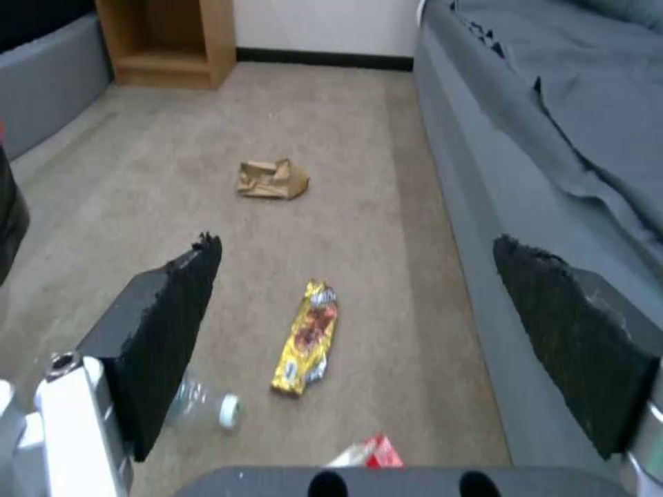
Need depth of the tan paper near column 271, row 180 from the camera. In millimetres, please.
851 millimetres
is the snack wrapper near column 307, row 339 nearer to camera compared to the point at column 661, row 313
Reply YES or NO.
NO
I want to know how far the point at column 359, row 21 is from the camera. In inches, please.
58.5 inches
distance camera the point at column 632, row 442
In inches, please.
2.9 inches
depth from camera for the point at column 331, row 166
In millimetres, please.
986 millimetres
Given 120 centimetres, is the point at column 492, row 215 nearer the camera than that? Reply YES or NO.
YES
